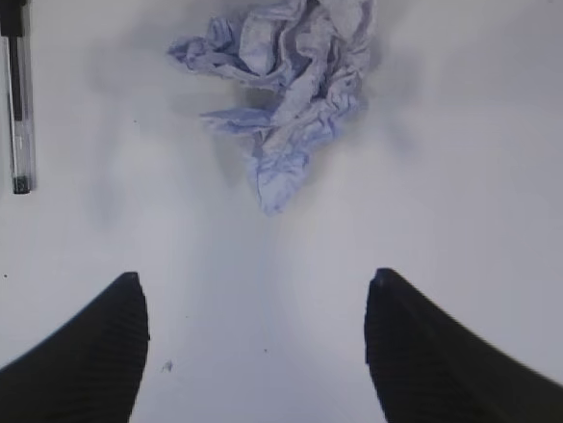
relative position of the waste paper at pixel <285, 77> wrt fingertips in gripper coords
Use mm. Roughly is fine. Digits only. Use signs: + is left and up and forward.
(-17, 30, 110)
